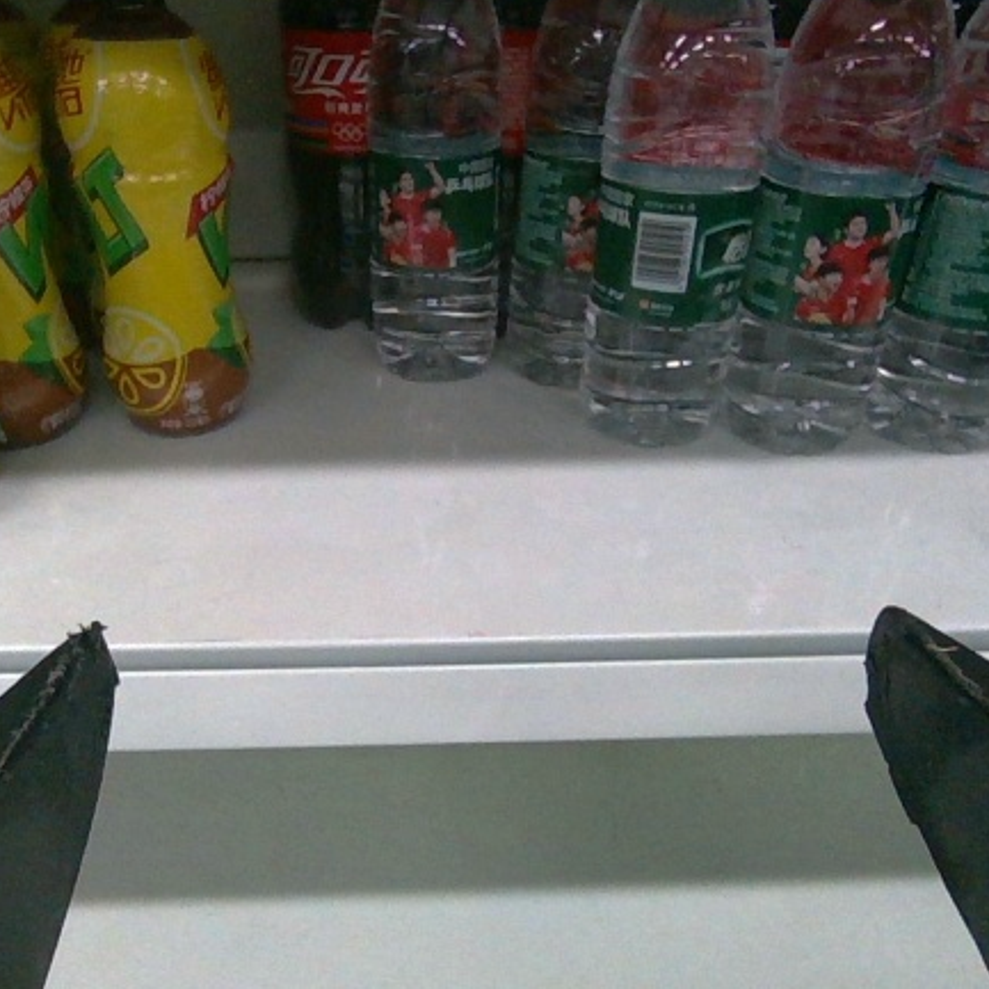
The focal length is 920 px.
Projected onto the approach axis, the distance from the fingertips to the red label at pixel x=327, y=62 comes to 40.1 cm.
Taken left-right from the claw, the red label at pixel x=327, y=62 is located 4.3 cm to the left.
